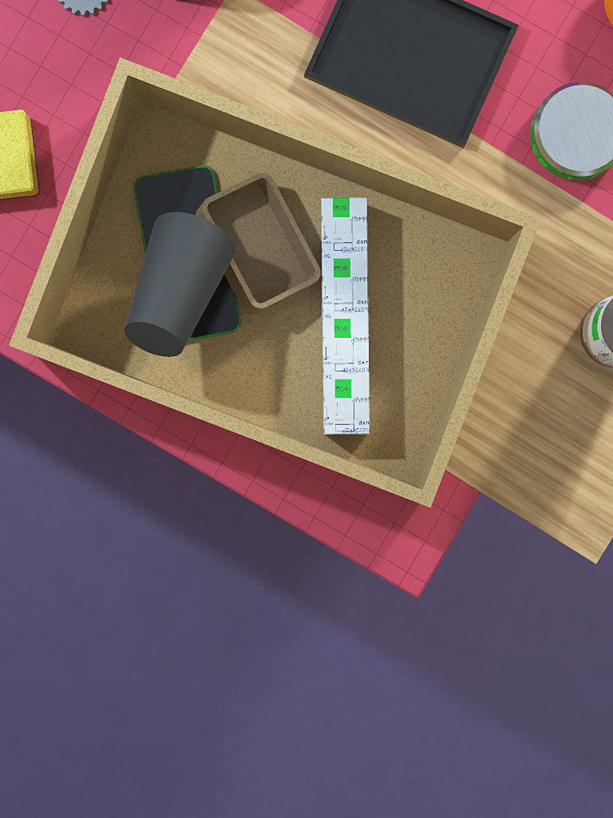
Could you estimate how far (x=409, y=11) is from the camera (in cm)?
156.5

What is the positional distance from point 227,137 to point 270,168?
4.8cm

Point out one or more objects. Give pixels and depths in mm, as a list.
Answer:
- can (575, 131): 1533 mm

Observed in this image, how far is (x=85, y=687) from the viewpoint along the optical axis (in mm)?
2309

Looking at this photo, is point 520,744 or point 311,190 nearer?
point 311,190

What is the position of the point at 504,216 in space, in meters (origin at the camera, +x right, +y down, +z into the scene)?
(0.166, -0.162, 1.446)

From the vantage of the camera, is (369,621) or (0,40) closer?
(0,40)

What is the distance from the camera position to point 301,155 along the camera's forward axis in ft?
4.994

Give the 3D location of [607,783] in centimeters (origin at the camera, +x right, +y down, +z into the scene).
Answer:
(40.4, 50.2, 230.7)

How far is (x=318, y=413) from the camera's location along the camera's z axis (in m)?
1.562

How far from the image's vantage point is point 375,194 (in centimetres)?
156.4

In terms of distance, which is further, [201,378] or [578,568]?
[578,568]

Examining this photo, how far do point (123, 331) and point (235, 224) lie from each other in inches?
5.56

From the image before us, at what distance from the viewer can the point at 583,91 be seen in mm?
1533

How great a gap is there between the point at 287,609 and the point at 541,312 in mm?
860

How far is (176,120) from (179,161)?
1.49 inches

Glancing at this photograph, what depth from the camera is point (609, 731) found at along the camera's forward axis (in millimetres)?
2308

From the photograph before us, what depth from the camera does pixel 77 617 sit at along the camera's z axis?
231.0 centimetres
